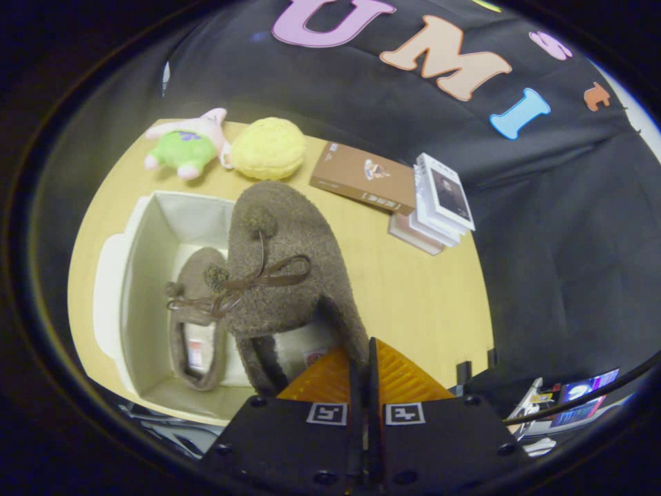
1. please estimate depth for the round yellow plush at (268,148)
39.5 centimeters
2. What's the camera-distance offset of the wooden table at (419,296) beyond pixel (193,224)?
21.5 centimeters
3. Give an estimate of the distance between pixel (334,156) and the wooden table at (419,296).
45.2 centimeters
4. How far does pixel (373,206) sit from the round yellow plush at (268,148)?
31.2 centimeters
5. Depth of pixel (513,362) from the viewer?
71.5 centimeters
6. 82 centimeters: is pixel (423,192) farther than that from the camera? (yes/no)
no
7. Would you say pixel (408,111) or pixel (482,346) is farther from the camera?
pixel (408,111)
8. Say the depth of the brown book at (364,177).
51.9 centimeters
